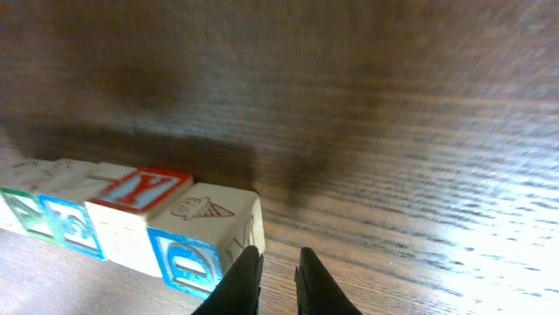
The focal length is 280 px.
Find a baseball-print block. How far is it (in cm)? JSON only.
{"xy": [204, 228], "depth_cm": 9.2}
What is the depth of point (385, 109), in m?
0.082
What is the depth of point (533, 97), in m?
0.067
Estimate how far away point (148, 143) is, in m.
0.127
